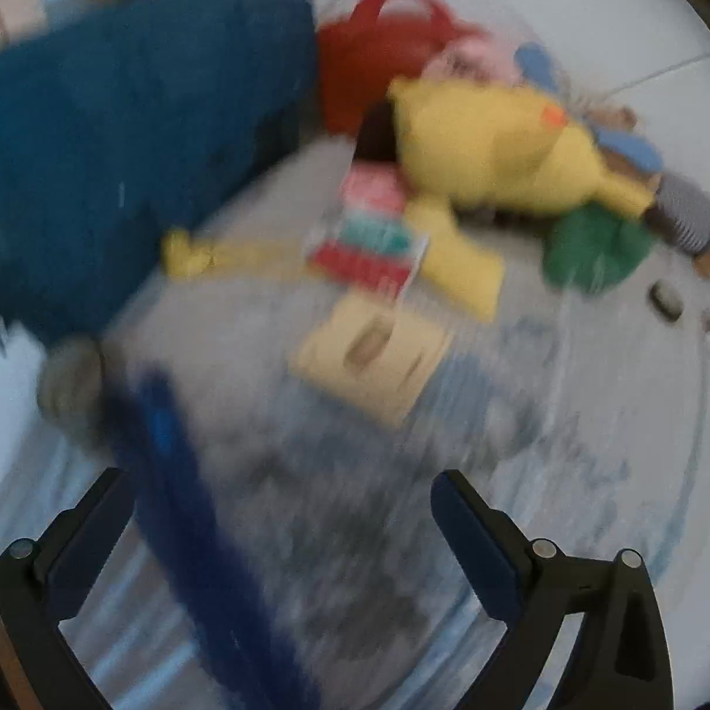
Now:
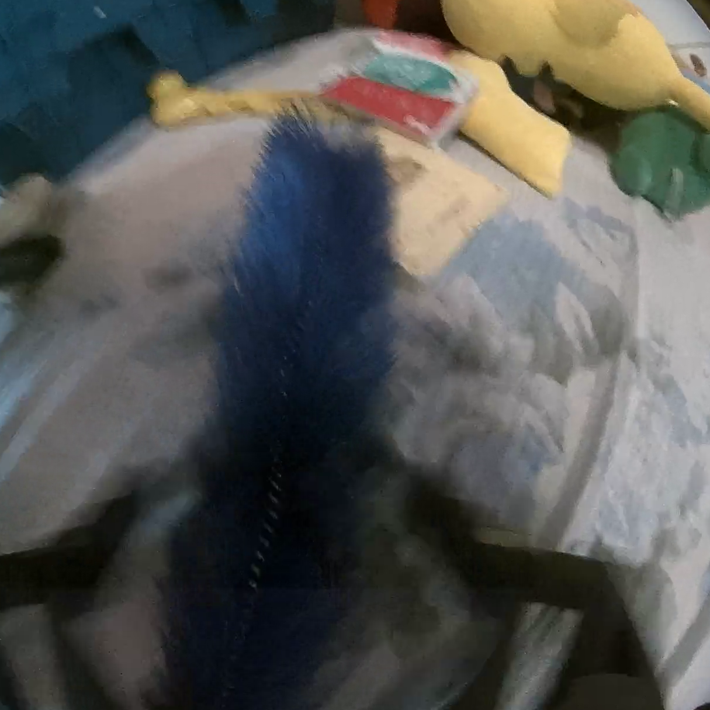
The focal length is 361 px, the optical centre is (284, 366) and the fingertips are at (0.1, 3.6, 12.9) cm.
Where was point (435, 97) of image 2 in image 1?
[395, 260]
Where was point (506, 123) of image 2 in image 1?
[453, 265]
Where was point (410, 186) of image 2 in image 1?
[379, 356]
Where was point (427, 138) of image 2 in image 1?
[392, 296]
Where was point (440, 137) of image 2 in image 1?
[401, 294]
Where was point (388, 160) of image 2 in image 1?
[362, 335]
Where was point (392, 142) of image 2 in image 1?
[365, 308]
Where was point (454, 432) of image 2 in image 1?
[418, 520]
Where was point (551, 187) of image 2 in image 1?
[489, 313]
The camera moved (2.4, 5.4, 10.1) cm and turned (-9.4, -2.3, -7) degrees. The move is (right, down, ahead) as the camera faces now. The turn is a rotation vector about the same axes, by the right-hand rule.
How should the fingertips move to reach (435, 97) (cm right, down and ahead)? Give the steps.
Same point in image 1: (395, 260)
Lens distortion: too large to triangulate
Depth by eye ≈ 18.0 cm
Right of the camera ≈ 10.3 cm
Down from the camera ≈ -18.4 cm
From the fingertips = (right, down, depth) - fingertips = (10.3, -18.4, 18.0) - (0.1, 3.6, 12.9) = (10.2, -22.0, 5.1) cm
Between the fingers? no
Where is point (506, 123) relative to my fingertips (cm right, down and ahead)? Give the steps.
Same point in image 1: (453, 265)
Lens distortion: too large to triangulate
Depth by eye ≈ 16.9 cm
Right of the camera ≈ 15.2 cm
Down from the camera ≈ -16.6 cm
From the fingertips = (right, down, depth) - fingertips = (15.2, -16.6, 16.9) - (0.1, 3.6, 12.9) = (15.1, -20.2, 4.0) cm
Between the fingers? no
